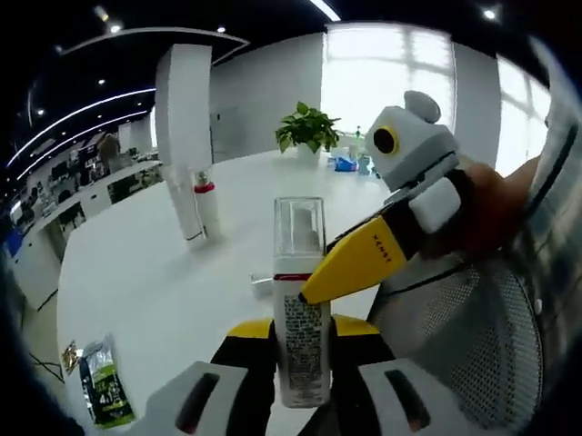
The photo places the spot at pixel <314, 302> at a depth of 8.0 cm.
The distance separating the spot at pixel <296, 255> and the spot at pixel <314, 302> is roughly 2.6 cm.
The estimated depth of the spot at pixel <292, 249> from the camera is 9.7 cm.
